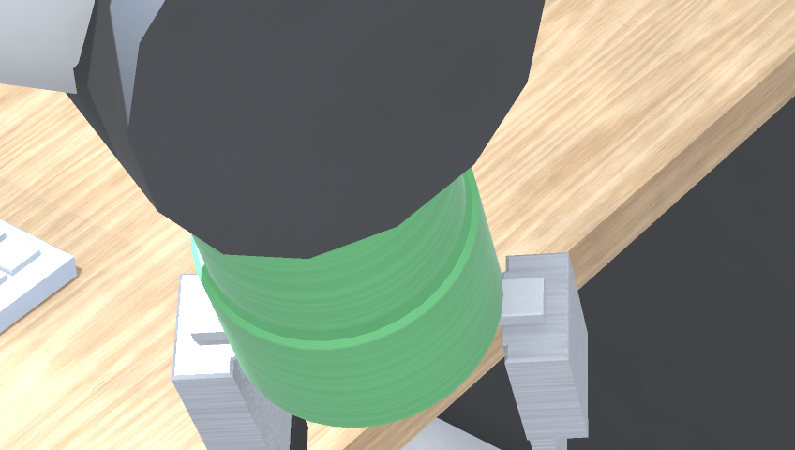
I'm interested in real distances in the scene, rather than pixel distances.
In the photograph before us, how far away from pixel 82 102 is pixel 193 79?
4.4cm

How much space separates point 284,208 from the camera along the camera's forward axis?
2.086ft

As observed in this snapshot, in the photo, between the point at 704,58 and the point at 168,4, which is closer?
the point at 168,4

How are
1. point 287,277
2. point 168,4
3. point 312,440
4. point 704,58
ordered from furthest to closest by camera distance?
point 704,58 → point 312,440 → point 287,277 → point 168,4

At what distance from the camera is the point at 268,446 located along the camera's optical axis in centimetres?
85.3

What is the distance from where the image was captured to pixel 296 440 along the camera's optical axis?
88.3 centimetres

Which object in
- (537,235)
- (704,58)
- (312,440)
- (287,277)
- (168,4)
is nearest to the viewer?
(168,4)

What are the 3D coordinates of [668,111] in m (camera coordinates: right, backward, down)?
(0.117, -1.242, -0.049)

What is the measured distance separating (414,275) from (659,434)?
4.051 feet

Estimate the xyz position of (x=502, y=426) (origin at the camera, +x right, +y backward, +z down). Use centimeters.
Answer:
(7.5, -205.8, 14.4)

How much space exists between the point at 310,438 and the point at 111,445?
7.5 cm

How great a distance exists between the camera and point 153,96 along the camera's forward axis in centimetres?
60.0

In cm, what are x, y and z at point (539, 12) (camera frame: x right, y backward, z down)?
(3.2, -64.1, -4.7)

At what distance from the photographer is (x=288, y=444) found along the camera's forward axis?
0.877 m

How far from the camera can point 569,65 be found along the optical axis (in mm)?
1271

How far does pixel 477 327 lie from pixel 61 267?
40.5 centimetres

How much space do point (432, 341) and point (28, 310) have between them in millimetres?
414

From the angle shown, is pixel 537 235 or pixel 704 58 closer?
pixel 537 235

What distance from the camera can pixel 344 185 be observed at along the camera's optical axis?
25.23 inches

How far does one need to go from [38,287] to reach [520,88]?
52.5 cm

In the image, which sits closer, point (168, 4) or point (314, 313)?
point (168, 4)

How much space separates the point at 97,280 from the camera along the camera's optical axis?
116.2 cm

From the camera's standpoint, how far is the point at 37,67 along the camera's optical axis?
24.47 inches
